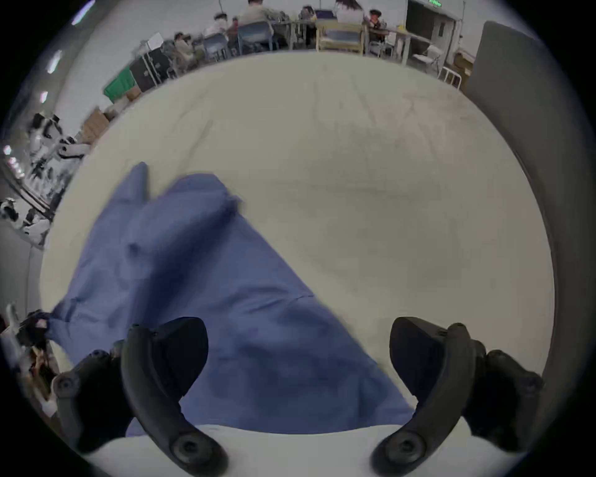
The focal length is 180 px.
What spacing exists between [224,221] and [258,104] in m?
0.239

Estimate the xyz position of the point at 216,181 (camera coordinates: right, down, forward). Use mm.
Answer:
(-95, -66, 184)

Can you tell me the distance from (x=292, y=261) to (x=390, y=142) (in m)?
0.202

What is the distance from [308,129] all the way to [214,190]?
0.483ft

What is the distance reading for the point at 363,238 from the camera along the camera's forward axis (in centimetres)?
14.6

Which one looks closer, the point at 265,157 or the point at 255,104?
the point at 265,157

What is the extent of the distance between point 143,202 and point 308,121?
264mm

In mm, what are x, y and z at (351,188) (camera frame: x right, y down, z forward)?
(54, -50, 167)

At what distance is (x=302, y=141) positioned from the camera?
0.655 ft

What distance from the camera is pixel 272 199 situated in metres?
0.168

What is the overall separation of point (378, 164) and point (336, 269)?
13.3 centimetres

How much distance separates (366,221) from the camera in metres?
0.152

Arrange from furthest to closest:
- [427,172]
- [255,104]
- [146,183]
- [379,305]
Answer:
1. [255,104]
2. [146,183]
3. [427,172]
4. [379,305]

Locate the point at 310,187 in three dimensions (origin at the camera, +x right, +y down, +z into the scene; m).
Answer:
(0.013, -0.051, 0.170)

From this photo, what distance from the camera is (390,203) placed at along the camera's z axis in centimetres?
15.8

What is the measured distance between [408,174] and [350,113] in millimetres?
140

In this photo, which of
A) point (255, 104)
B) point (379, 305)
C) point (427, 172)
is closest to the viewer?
point (379, 305)

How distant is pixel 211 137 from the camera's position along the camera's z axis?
0.223m

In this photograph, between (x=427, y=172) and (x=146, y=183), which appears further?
(x=146, y=183)

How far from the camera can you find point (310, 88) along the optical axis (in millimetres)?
270

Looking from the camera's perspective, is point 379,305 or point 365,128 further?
point 365,128

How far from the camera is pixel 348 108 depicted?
231 mm

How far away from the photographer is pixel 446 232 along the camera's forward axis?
0.142 metres
